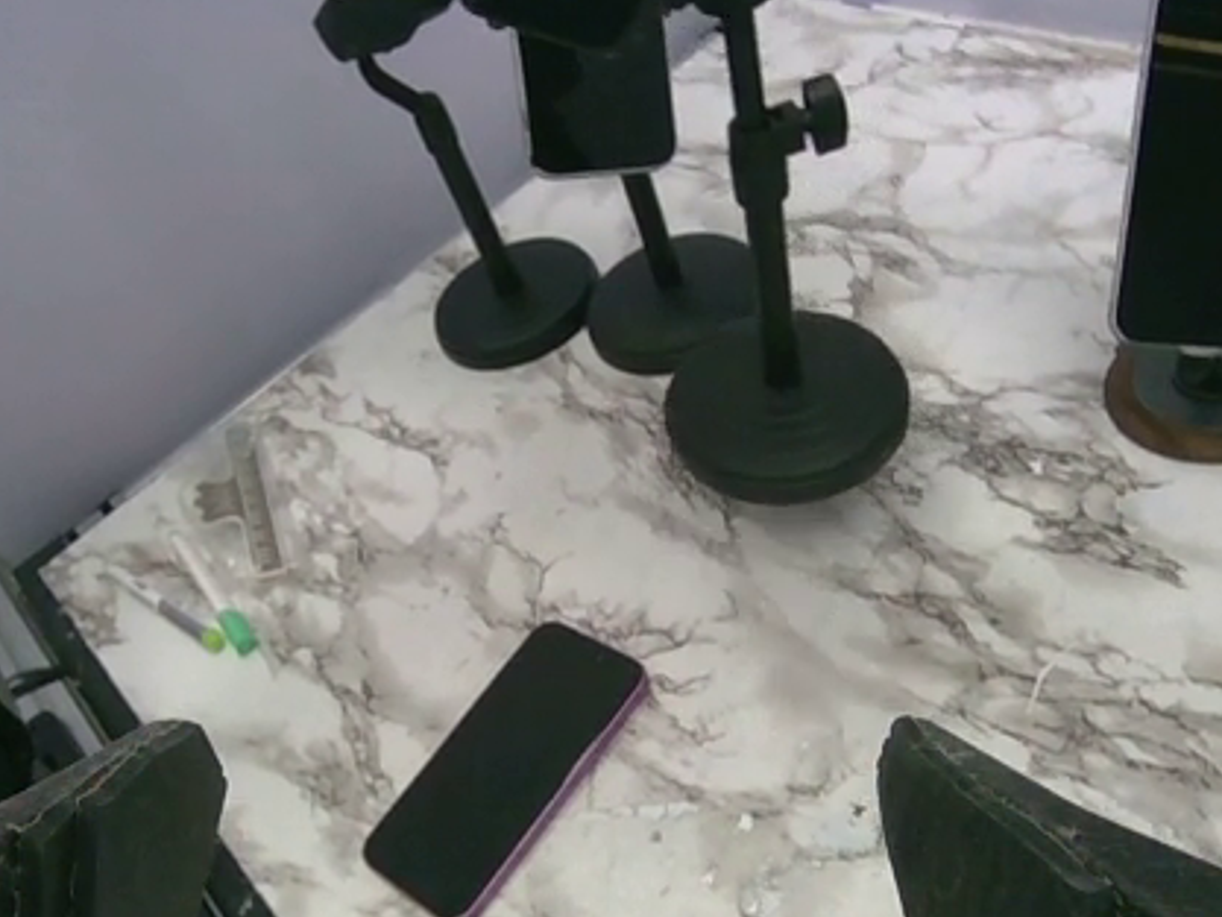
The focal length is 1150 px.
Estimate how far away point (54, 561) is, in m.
0.750
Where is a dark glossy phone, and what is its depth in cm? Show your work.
Position in the image: (534, 733)
Endpoints: (408, 895), (600, 644)
Apparent size = √((600 - 408)² + (895 - 644)²) = 316 px
True size ≈ 14.5 cm
Depth = focal length · true size / apparent size = 1150 · 14.5 / 316 = 52.8 cm
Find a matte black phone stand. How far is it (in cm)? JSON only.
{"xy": [514, 303], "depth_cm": 73.0}
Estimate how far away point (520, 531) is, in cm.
62.9
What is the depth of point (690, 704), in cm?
52.6
